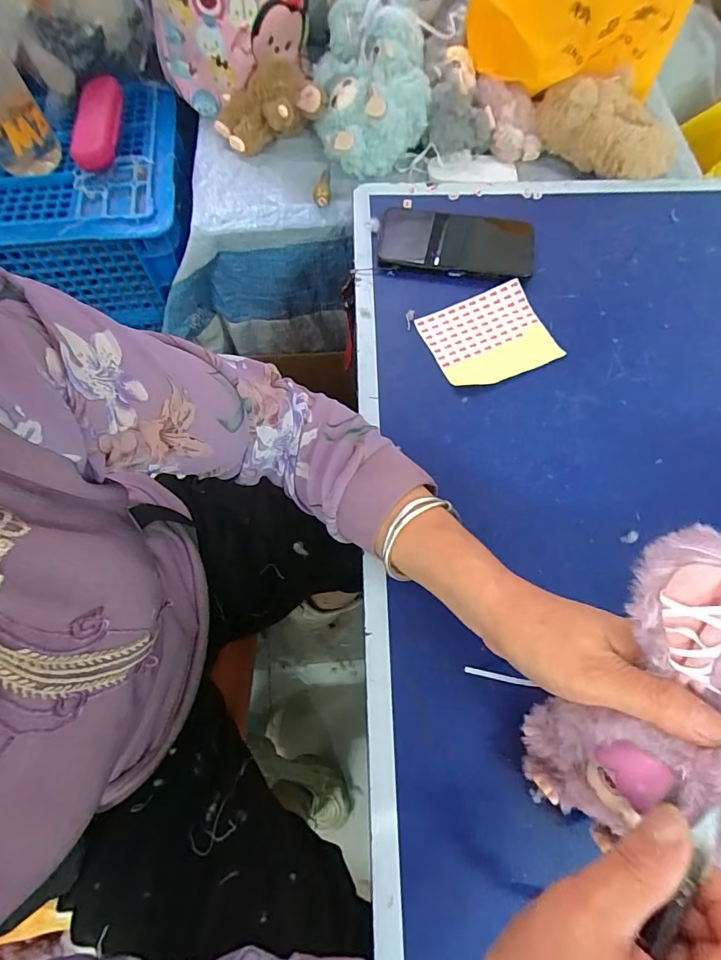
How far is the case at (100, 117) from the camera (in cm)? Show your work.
Edge pixels: (108, 74), (87, 172)
Actual size ≈ 12.1 cm
Size in pixels = √((108 − 87)² + (172 − 74)²) = 100 px
Focal length ≈ 450 px
Depth = focal length × actual size / size in pixels = 450 × 12.1 / 100 = 54.5 cm
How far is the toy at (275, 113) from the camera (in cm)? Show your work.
Edge pixels: (228, 145), (308, 76)
Actual size ≈ 13.2 cm
Size in pixels = √((308 − 228)² + (145 − 76)²) = 106 px
Depth = focal length × actual size / size in pixels = 450 × 13.2 / 106 = 56.0 cm
